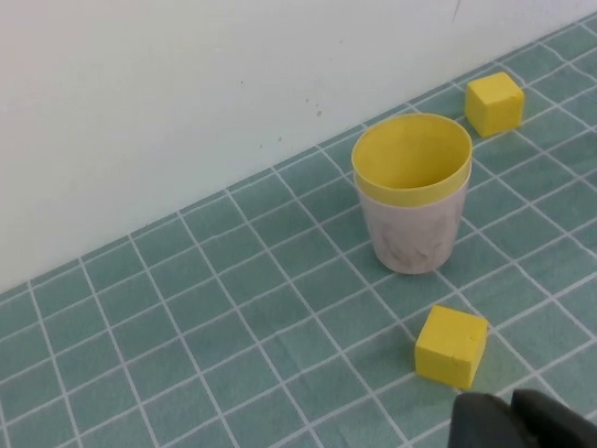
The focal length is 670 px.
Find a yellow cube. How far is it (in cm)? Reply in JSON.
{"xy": [451, 341], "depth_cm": 42.6}
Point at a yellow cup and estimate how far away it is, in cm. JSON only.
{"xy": [412, 160], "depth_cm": 50.1}
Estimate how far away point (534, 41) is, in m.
0.678
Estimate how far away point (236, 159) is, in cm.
61.4
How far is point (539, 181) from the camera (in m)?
0.552
